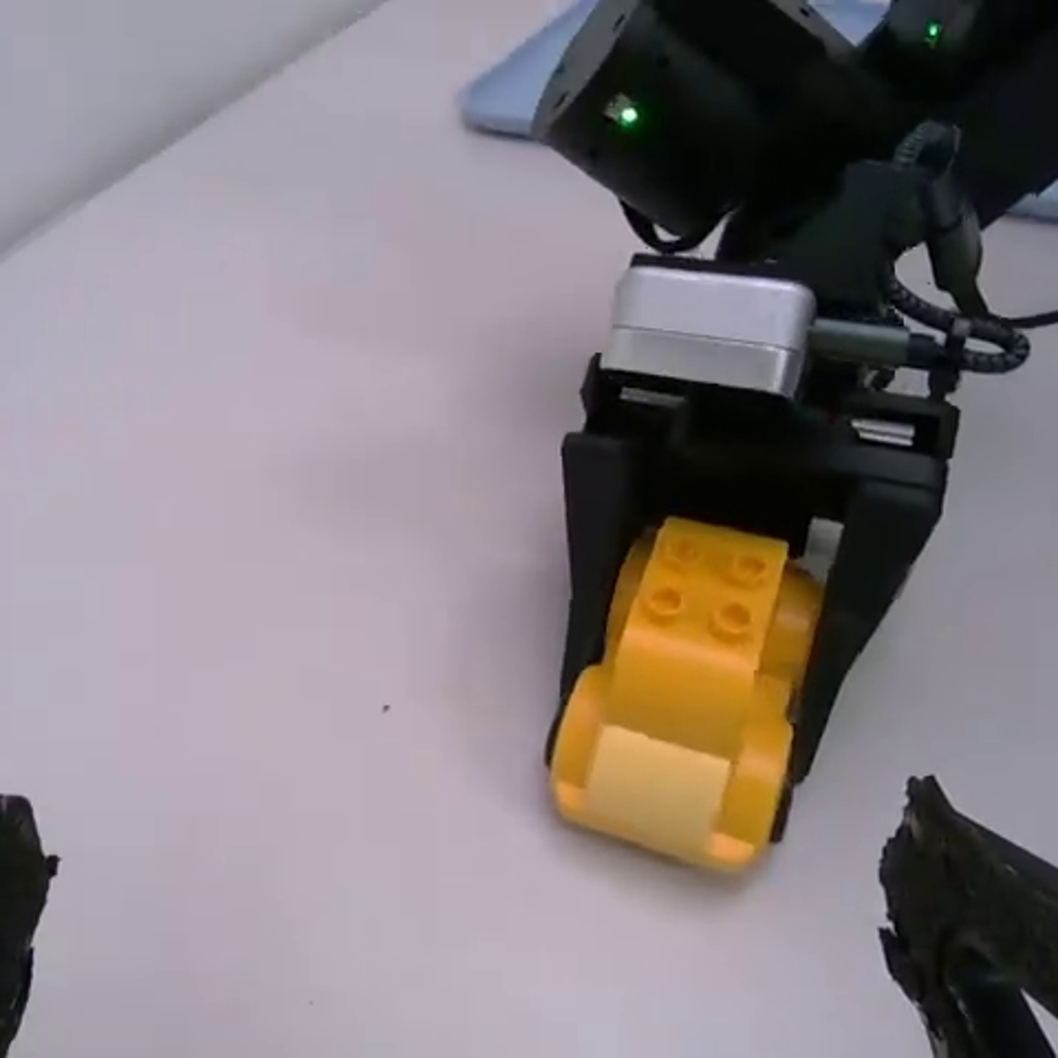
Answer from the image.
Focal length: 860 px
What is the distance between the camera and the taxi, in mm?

203

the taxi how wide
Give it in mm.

52

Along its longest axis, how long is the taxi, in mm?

84

